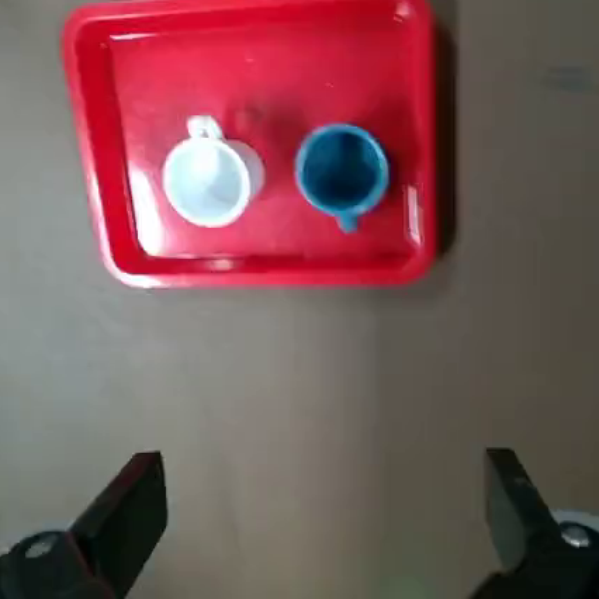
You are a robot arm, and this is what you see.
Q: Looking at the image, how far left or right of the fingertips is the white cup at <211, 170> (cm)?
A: 12.8 left
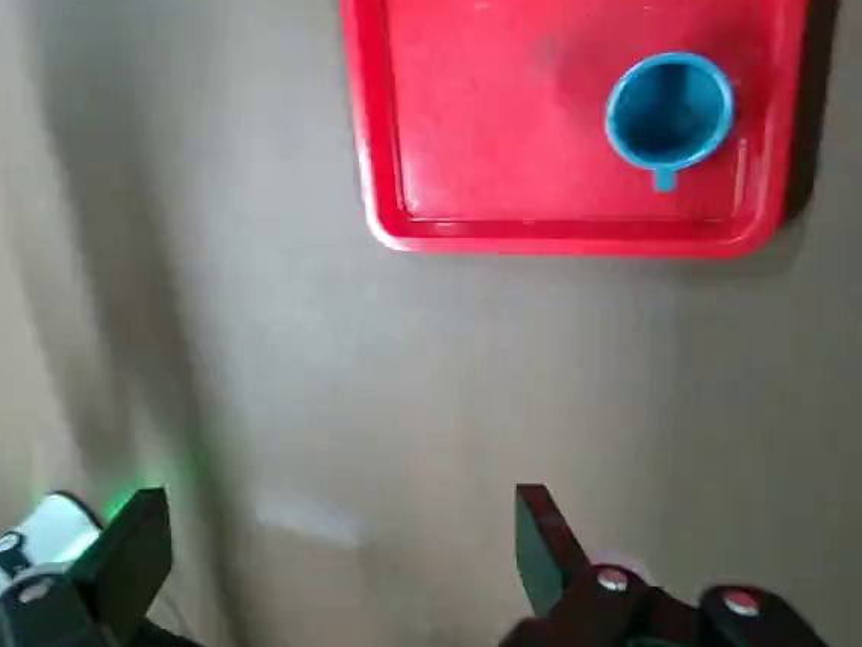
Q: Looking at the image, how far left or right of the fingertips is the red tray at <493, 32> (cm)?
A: 10.1 right
